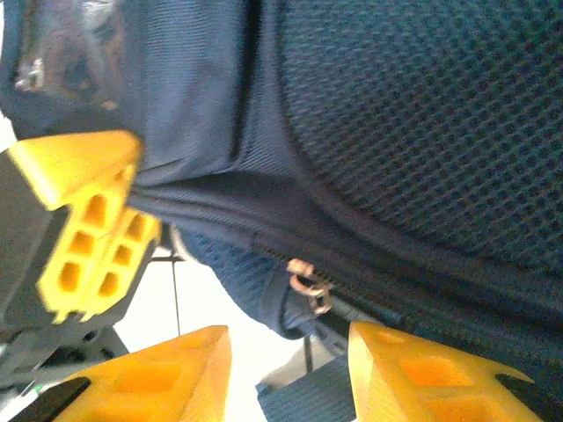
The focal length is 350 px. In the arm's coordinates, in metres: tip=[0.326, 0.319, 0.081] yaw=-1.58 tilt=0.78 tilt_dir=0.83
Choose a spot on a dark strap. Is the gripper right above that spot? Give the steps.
Dark strap: pixel (319, 397)
Going straight down, the gripper lands at: (325, 325)
Error right in the picture ≈ -0.029 m
Error up in the picture ≈ -0.047 m
Picture right, in the arm's axes = (cos(yaw), sin(yaw)) = (cos(-1.58), sin(-1.58)) = (-0.009, -1.000)
Picture up, in the arm's axes = (-sin(yaw), cos(yaw)) = (1.000, -0.009)
Move = error right × picture right + error up × picture up = -0.029 × (-0.009, -1.000) + (-0.047) × (1.000, -0.009) = (-0.047, 0.029) m
Goal = tip + move = (0.326, 0.319) + (-0.047, 0.029) = (0.279, 0.348) m
Length of the move = √((-0.047)² + 0.029²) = 0.055 m
Lined up (within 0.02 m)? 0.055 ≥ 0.02, so no
